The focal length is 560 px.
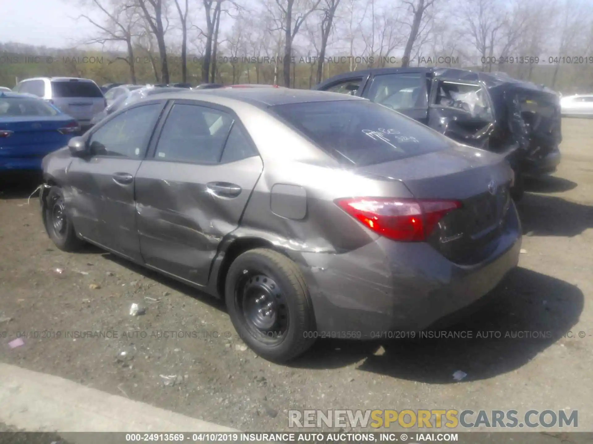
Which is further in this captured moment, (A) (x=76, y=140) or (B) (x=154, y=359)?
(A) (x=76, y=140)

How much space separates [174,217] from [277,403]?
1538mm

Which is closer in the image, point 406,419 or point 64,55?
point 406,419

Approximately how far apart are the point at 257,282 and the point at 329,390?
0.79 m

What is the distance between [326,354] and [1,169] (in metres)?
6.07

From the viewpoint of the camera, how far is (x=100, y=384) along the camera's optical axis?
338cm

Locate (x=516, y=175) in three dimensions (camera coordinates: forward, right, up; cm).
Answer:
(642, 252, 53)

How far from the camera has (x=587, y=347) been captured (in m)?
3.73

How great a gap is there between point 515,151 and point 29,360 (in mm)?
5124

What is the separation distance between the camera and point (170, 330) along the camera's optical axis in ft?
13.2

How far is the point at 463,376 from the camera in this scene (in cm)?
342

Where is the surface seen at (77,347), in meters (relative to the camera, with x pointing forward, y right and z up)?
(3.80, -1.49, -0.86)

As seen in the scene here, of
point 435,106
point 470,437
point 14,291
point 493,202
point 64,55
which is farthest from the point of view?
point 64,55

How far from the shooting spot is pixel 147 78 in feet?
152

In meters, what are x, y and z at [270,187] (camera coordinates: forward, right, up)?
(3.39, -0.16, 0.21)

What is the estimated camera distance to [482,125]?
20.0ft

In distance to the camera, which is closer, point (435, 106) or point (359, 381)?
point (359, 381)

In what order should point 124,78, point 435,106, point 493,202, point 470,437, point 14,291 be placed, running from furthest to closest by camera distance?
point 124,78
point 435,106
point 14,291
point 493,202
point 470,437

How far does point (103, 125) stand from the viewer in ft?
16.3

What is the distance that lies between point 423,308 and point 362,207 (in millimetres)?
640

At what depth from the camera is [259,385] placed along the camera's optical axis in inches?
132

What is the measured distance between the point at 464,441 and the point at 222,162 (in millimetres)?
2208

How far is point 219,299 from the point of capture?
4352 mm
